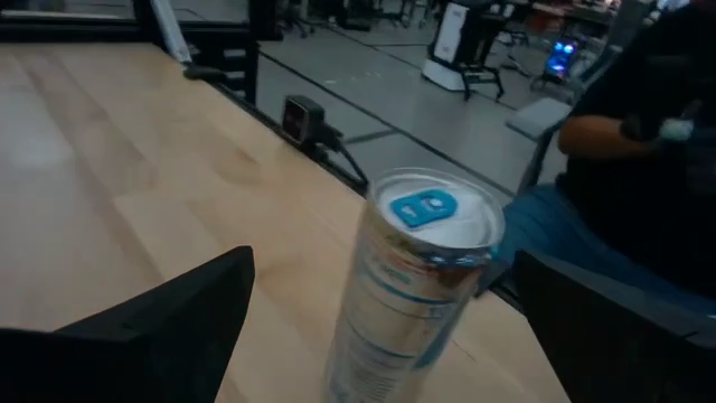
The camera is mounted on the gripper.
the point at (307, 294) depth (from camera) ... 26.5 cm
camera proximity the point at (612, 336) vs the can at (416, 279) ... the point at (612, 336)
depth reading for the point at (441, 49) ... 358.6 cm
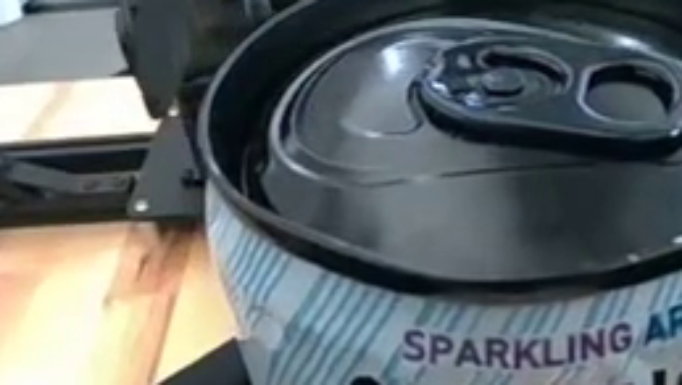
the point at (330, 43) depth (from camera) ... 9.0 cm
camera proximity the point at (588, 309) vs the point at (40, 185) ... the point at (588, 309)
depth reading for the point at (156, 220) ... 55.4 cm
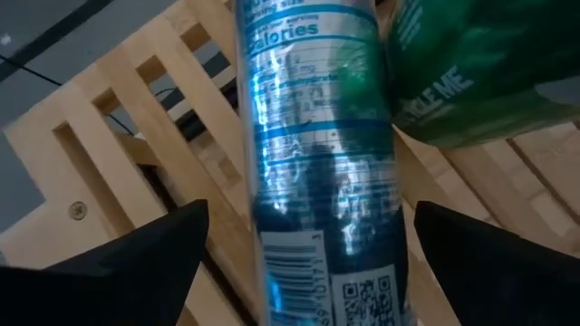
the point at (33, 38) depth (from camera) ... 123.9 cm
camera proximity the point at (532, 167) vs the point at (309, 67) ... the point at (309, 67)
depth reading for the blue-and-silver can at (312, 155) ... 8.0 cm
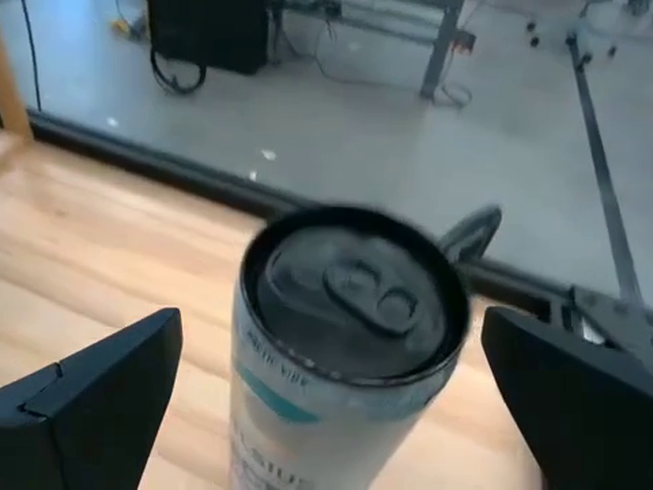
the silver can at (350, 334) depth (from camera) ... 9.3 cm
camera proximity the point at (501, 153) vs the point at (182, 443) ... the point at (182, 443)
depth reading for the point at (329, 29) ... 302.6 cm
